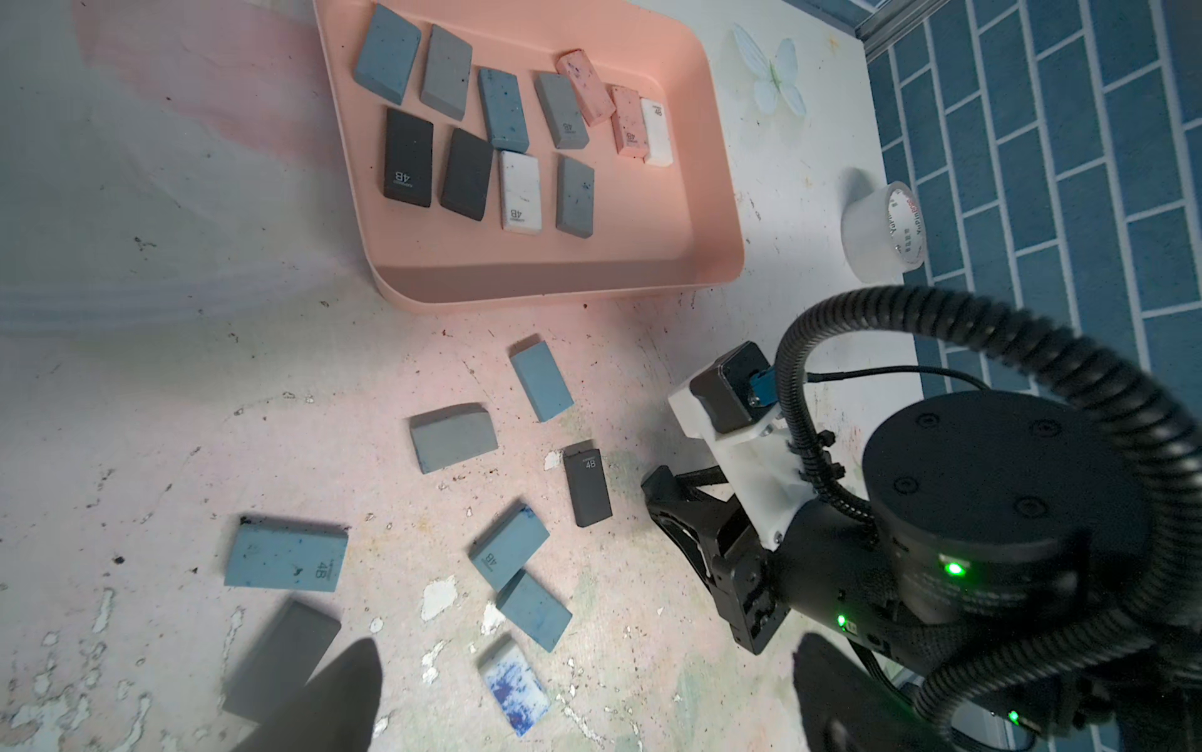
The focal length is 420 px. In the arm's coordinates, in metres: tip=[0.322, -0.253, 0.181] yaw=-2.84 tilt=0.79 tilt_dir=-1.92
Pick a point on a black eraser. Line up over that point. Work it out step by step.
Black eraser: at (407, 131)
Where the gripper would land: (432, 534)
Gap right in the picture ≈ -0.025 m
Gap up in the picture ≈ 0.211 m
Picture right, in the arm's axes = (cos(yaw), sin(yaw)) = (cos(-2.84), sin(-2.84)) = (-0.955, -0.297)
Picture up, in the arm's axes = (-sin(yaw), cos(yaw)) = (0.297, -0.955)
Move = gap right * picture right + gap up * picture up = -0.025 * (-0.955, -0.297) + 0.211 * (0.297, -0.955) = (0.087, -0.194) m
Goal = tip + move = (0.322, -0.253) + (0.087, -0.194) = (0.409, -0.447) m
Distance to move = sqrt(0.087^2 + (-0.194)^2) = 0.213 m
Lined up already (within 0.02 m)? 0.213 >= 0.02, so no
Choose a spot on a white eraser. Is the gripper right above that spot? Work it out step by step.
White eraser: at (519, 165)
Where the gripper would land: (432, 534)
Gap right in the picture ≈ 0.041 m
Gap up in the picture ≈ 0.212 m
Picture right, in the arm's axes = (cos(yaw), sin(yaw)) = (cos(-2.84), sin(-2.84)) = (-0.955, -0.297)
Picture up, in the arm's axes = (-sin(yaw), cos(yaw)) = (0.297, -0.955)
Move = gap right * picture right + gap up * picture up = 0.041 * (-0.955, -0.297) + 0.212 * (0.297, -0.955) = (0.024, -0.215) m
Goal = tip + move = (0.322, -0.253) + (0.024, -0.215) = (0.346, -0.468) m
Distance to move = sqrt(0.024^2 + (-0.215)^2) = 0.216 m
Lined up (within 0.02 m)? 0.216 >= 0.02, so no
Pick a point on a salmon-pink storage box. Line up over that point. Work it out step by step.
Salmon-pink storage box: at (665, 244)
Where the gripper would land: (432, 534)
Gap right in the picture ≈ 0.174 m
Gap up in the picture ≈ 0.202 m
Picture right, in the arm's axes = (cos(yaw), sin(yaw)) = (cos(-2.84), sin(-2.84)) = (-0.955, -0.297)
Picture up, in the arm's axes = (-sin(yaw), cos(yaw)) = (0.297, -0.955)
Move = gap right * picture right + gap up * picture up = 0.174 * (-0.955, -0.297) + 0.202 * (0.297, -0.955) = (-0.106, -0.245) m
Goal = tip + move = (0.322, -0.253) + (-0.106, -0.245) = (0.216, -0.498) m
Distance to move = sqrt((-0.106)^2 + (-0.245)^2) = 0.267 m
Lined up already (within 0.02 m)? 0.267 >= 0.02, so no
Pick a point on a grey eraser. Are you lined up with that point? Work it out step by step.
Grey eraser: at (448, 58)
Where the gripper would land: (432, 534)
Gap right in the picture ≈ -0.004 m
Gap up in the picture ≈ 0.266 m
Picture right, in the arm's axes = (cos(yaw), sin(yaw)) = (cos(-2.84), sin(-2.84)) = (-0.955, -0.297)
Picture up, in the arm's axes = (-sin(yaw), cos(yaw)) = (0.297, -0.955)
Move = gap right * picture right + gap up * picture up = -0.004 * (-0.955, -0.297) + 0.266 * (0.297, -0.955) = (0.083, -0.253) m
Goal = tip + move = (0.322, -0.253) + (0.083, -0.253) = (0.405, -0.506) m
Distance to move = sqrt(0.083^2 + (-0.253)^2) = 0.266 m
Lined up (within 0.02 m)? 0.266 >= 0.02, so no
